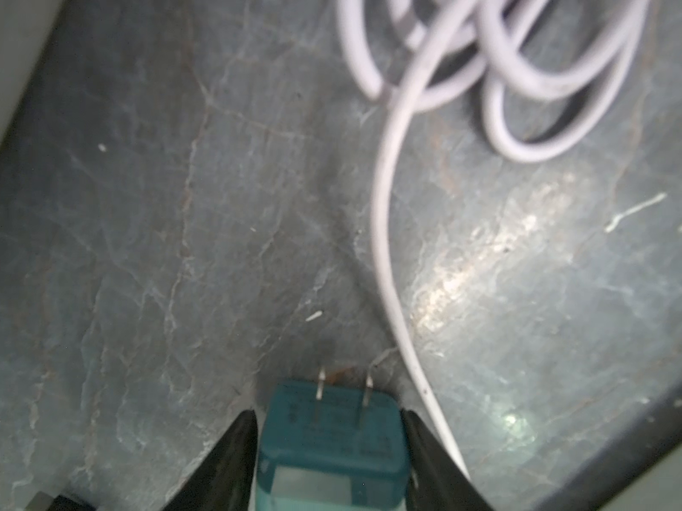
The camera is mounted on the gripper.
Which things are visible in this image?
A teal block-like object with two thin prongs, a pale cord, dark gripper fingers and a grey marbled surface are visible.
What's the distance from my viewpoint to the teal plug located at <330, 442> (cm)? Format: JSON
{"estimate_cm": 7}
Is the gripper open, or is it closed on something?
Closed around an object.
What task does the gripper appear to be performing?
Handling a plug.
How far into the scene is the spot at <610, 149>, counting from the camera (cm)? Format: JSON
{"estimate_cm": 8}
